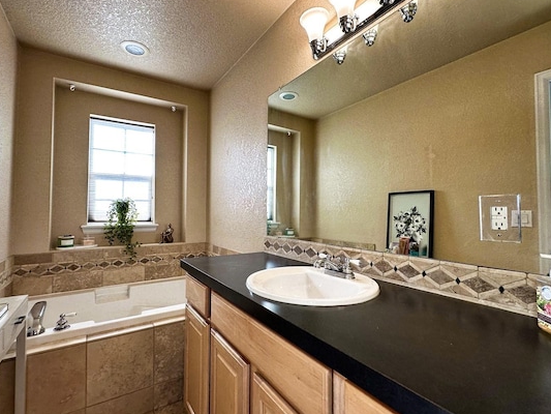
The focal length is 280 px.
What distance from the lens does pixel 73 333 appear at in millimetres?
1525

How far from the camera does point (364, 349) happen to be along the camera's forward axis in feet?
1.99

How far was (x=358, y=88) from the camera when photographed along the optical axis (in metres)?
1.35

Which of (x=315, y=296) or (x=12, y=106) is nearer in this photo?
(x=315, y=296)

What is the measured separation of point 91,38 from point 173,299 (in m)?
2.32

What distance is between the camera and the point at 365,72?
4.32ft

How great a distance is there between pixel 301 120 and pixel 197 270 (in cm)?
106

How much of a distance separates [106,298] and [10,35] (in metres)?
2.16

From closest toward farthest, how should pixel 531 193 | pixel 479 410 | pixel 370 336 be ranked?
pixel 479 410
pixel 370 336
pixel 531 193

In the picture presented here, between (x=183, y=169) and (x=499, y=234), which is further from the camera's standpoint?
(x=183, y=169)

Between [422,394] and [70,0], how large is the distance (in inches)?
98.2

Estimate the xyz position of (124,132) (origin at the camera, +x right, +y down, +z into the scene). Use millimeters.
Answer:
(-1567, -766, 2787)

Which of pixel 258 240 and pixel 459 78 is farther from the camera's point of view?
pixel 258 240

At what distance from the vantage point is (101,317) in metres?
2.34

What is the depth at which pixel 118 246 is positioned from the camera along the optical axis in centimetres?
259

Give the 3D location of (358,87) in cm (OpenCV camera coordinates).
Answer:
(40, -58, 135)

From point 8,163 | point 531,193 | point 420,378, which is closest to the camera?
point 420,378

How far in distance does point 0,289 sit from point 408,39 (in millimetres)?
2804

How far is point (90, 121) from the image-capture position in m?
2.59

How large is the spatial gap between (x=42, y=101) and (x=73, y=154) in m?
0.48

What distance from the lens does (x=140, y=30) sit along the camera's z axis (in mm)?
1945

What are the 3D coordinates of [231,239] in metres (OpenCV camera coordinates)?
(-0.41, 0.29, 2.47)

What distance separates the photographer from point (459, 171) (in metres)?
0.98
